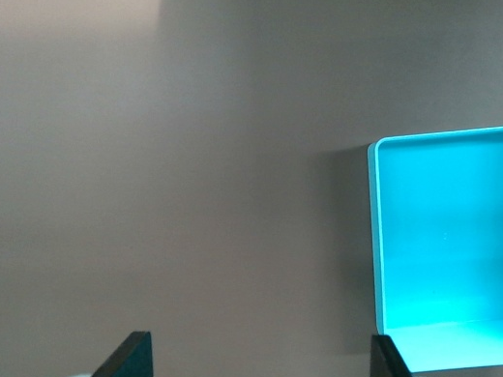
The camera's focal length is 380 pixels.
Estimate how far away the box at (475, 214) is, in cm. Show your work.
Actual span ≈ 32.6 cm
Edges: (471, 130), (483, 365)
Span in the image = √((483 − 471)² + (365 − 130)²) = 235 px
Depth = focal length × actual span ÷ span in the image = 380 × 32.6 ÷ 235 = 52.7 cm
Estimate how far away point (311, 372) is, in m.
0.62
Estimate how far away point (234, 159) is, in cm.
55.7
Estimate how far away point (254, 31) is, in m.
0.52
